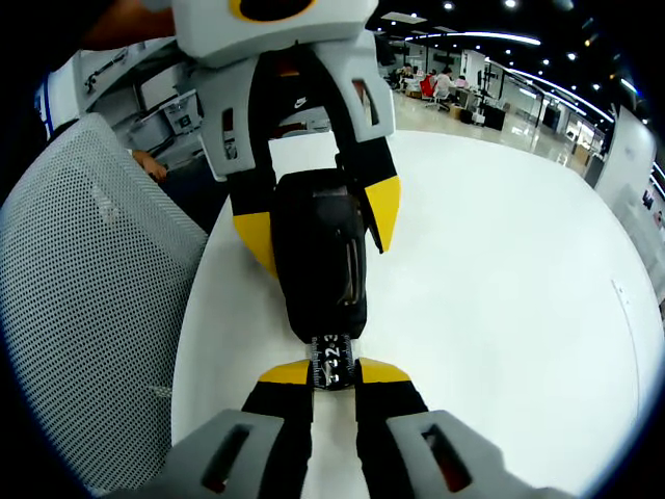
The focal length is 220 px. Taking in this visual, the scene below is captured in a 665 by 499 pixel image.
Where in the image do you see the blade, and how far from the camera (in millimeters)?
(333, 356), 111 millimeters

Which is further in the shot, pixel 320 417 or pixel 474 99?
pixel 474 99

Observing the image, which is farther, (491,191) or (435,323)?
(491,191)

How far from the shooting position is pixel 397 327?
5.46 inches

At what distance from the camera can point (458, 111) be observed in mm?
2832

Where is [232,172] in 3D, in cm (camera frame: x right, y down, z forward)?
(-5.2, -4.2, 9.5)

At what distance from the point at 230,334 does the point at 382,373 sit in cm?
11.1

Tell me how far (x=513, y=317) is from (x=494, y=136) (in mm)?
4102

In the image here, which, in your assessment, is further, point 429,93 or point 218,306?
point 429,93

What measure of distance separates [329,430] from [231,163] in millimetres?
154

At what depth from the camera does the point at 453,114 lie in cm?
291.7

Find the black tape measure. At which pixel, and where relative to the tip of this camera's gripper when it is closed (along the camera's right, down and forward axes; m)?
(321, 250), offset (-0.011, -0.065, -0.025)

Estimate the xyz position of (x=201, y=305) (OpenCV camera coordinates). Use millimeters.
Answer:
(-112, 40, 155)

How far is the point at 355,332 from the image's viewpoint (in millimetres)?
122

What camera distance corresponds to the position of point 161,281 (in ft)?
0.521

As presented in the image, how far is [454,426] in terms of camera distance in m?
0.046

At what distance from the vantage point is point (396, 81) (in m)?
4.117

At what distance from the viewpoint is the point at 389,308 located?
0.488 ft

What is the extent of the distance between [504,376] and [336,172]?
17.6 cm
